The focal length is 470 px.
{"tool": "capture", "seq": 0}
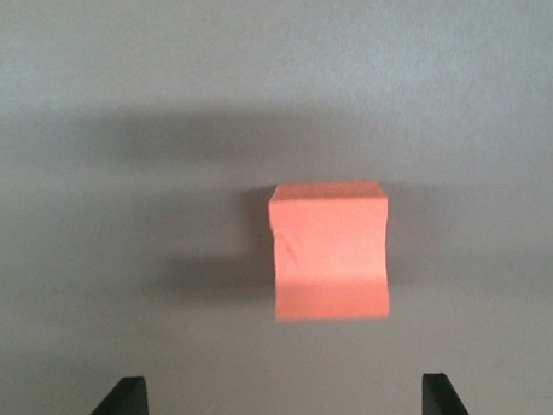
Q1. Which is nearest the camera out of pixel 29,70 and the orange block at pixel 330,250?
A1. the orange block at pixel 330,250

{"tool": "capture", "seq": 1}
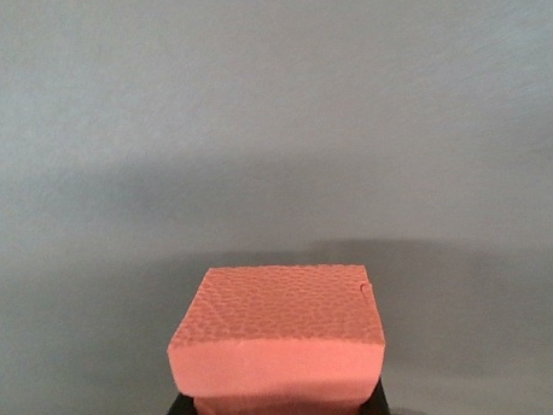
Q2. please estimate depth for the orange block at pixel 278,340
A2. about 4.9 inches

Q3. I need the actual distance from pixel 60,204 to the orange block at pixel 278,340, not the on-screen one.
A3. about 7.0 inches

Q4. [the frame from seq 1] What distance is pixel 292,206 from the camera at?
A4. about 9.0 inches

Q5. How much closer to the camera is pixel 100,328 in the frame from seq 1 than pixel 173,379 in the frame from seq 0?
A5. 2.2 inches

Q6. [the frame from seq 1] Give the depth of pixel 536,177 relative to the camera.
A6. about 8.0 inches

